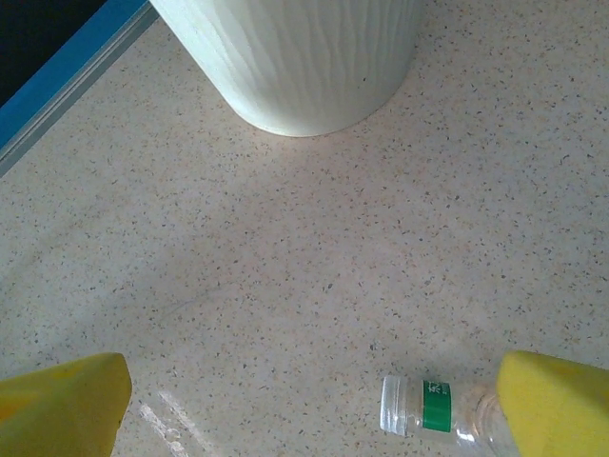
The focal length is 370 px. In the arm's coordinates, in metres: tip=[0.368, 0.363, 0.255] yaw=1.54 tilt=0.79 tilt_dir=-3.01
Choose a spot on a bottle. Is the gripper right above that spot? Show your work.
Bottle: at (460, 414)
Where the gripper would land: (355, 360)
Offset right in the picture ~ 0.073 m
Offset up in the picture ~ -0.036 m
Picture right, in the arm's axes = (cos(yaw), sin(yaw)) = (cos(1.54), sin(1.54)) = (0.031, 1.000)
Picture up, in the arm's axes = (-sin(yaw), cos(yaw)) = (-1.000, 0.031)
Move = offset right * picture right + offset up * picture up = 0.073 * (0.031, 1.000) + (-0.036) * (-1.000, 0.031) = (0.038, 0.072) m
Target = tip + move = (0.368, 0.363) + (0.038, 0.072) = (0.406, 0.435) m
Distance to move = sqrt(0.038**2 + 0.072**2) = 0.081 m
Lined up (within 0.02 m)? 0.081 >= 0.02, so no
